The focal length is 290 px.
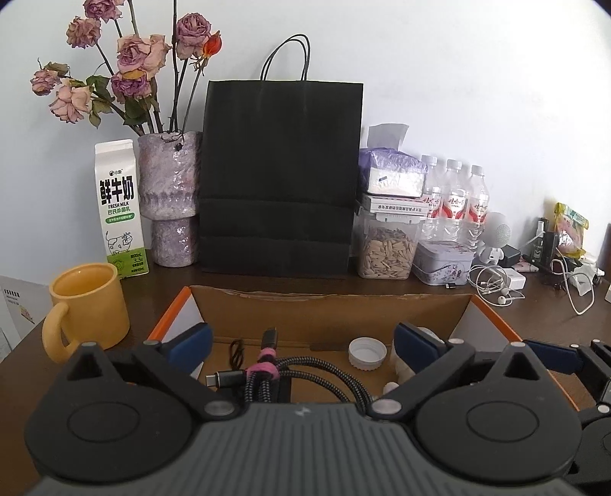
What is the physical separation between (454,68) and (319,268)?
1.724 ft

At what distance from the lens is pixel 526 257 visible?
0.589 meters

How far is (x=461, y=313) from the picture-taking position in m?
0.305

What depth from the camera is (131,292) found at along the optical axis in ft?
1.293

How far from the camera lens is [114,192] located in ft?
1.238

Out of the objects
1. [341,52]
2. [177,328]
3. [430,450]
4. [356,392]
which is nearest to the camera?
[430,450]

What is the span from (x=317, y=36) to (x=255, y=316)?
52.2cm

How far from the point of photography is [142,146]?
0.401 m

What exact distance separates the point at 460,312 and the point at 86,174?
0.787 meters

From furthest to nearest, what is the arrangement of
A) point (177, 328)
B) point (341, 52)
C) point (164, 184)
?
point (341, 52)
point (164, 184)
point (177, 328)

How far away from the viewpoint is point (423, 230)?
1.733ft

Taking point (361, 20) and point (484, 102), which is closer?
point (361, 20)

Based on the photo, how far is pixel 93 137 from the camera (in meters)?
0.489

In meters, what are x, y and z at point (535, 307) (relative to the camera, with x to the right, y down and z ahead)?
(0.440, 0.100, 0.400)

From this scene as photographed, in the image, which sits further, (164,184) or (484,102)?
(484,102)

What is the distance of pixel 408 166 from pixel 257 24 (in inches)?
16.12

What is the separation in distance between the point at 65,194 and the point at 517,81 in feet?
3.863

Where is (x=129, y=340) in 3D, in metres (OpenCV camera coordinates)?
(-0.211, 0.104, 0.288)

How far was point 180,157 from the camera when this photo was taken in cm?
41.7

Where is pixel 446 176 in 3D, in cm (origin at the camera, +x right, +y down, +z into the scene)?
(29.6, -16.2, 52.1)

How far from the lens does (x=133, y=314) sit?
13.36 inches

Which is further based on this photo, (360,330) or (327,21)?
(327,21)

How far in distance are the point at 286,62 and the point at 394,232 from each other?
37.8 centimetres
